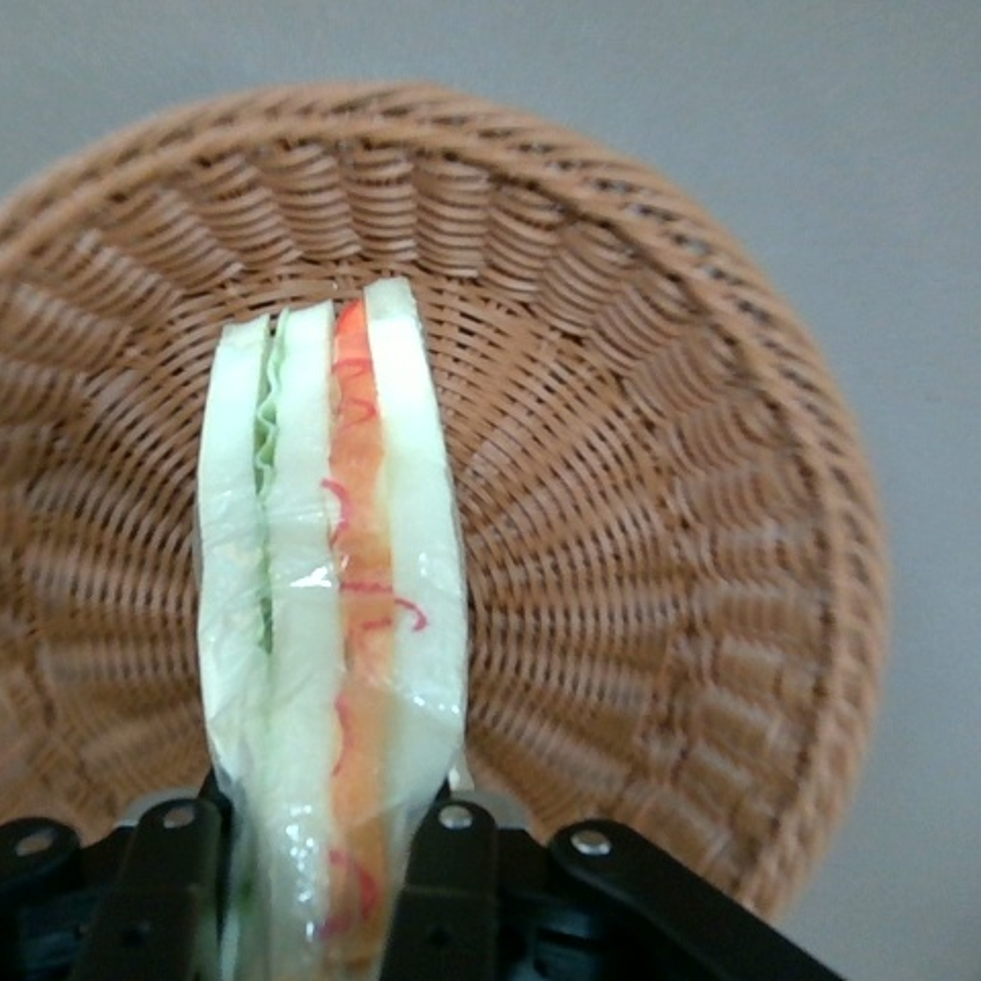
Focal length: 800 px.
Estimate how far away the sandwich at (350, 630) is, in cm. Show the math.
True size ≈ 5.0 cm
Edges: (197, 636), (466, 626)
Size in the image = √((466 - 197)² + (636 - 626)²) = 269 px
Depth = focal length × true size / size in the image = 800 × 5.0 / 269 = 14.9 cm
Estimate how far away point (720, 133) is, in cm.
24.9
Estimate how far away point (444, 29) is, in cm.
24.3
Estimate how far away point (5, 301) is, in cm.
20.9
